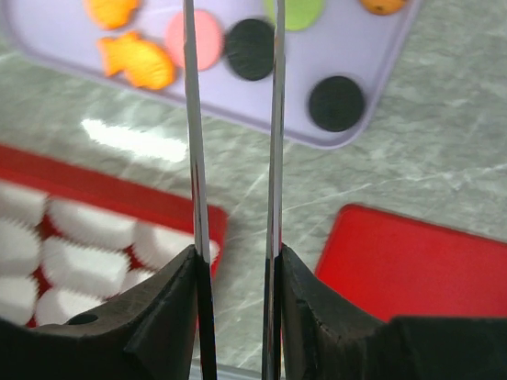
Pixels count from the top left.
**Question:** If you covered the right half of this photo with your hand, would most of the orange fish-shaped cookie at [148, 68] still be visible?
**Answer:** yes

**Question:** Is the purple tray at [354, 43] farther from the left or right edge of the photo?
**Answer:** left

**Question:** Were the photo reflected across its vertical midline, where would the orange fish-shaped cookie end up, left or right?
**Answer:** right

